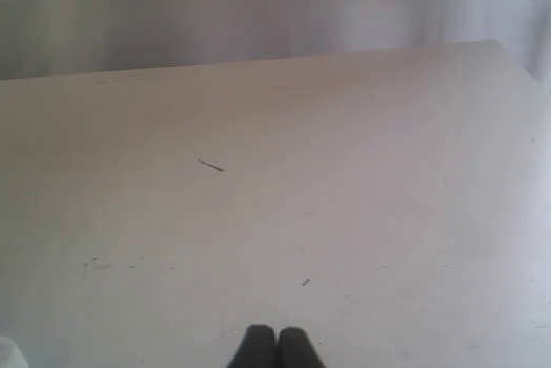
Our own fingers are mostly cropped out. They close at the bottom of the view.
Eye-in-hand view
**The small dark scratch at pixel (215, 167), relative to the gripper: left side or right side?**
left

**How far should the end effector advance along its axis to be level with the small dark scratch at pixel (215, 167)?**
approximately 14 in

